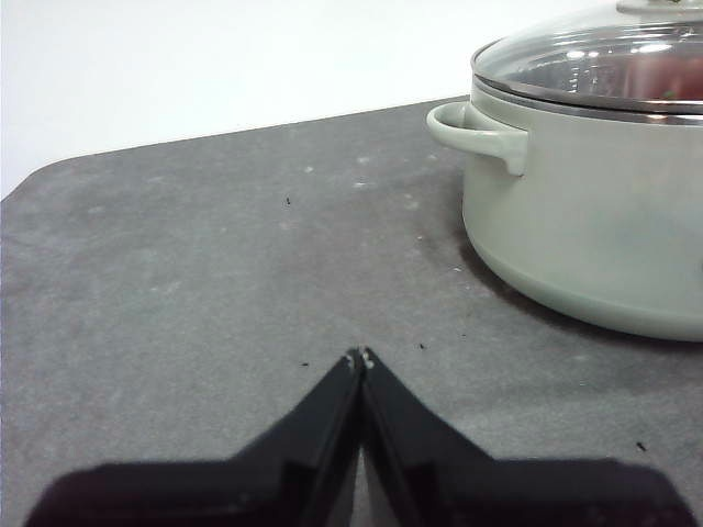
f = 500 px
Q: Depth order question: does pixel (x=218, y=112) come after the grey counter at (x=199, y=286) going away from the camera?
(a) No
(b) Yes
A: b
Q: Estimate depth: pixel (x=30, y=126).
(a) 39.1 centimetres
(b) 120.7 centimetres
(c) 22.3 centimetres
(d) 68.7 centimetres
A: d
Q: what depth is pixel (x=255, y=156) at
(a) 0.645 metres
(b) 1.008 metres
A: a
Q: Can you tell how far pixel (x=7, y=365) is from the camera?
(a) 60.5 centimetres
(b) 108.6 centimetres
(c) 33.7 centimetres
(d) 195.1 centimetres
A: c
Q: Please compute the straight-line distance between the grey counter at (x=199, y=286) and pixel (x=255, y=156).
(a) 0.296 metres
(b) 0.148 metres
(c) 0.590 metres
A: a
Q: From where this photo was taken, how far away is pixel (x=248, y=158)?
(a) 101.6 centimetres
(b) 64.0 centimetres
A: b
